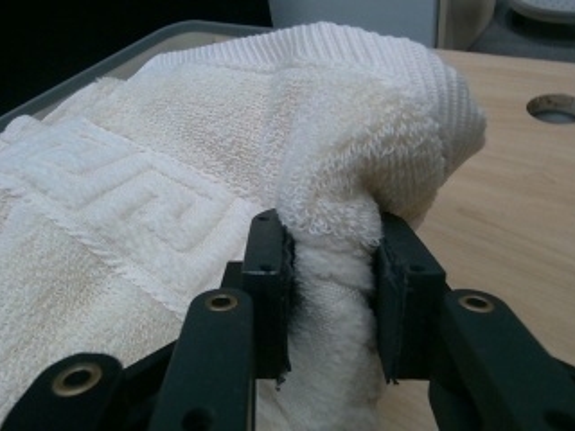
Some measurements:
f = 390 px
Q: Out of the surface at <520, 234> and the surface at <306, 264>, which one is the farther away? Tell me briefly.
A: The surface at <520, 234>.
Q: Based on this photo, what's the distance between the surface at <124, 200> and the surface at <284, 110>? Tell me briefly.
A: Estimated: 0.055 meters.
Q: Estimate the camera's range to the surface at <284, 110>. Tell me briefly.
A: The surface at <284, 110> sits about 0.109 meters away.
